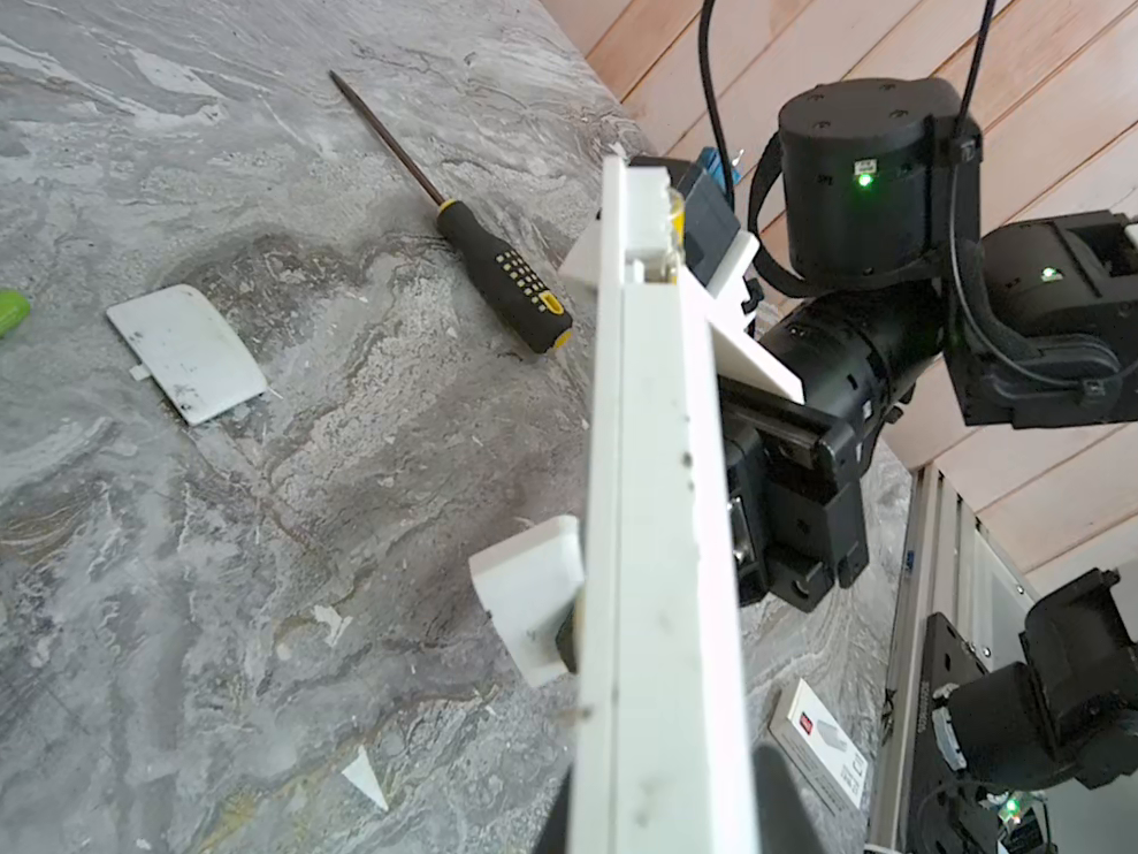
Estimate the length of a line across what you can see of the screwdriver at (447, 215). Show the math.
Physical size ≈ 17.9 cm
Edges: (342, 96), (561, 344)
Size in pixels = √((561 - 342)² + (344 - 96)²) = 331 px
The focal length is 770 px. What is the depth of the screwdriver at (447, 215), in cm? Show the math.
Distance = focal length × physical size / size in pixels = 770 × 17.9 / 331 = 41.6 cm
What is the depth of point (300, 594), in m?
0.265
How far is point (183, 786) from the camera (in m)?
0.214
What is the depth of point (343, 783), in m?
0.243
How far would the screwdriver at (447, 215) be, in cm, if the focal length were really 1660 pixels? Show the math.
Distance = focal length × physical size / size in pixels = 1660 × 17.9 / 331 = 89.8 cm
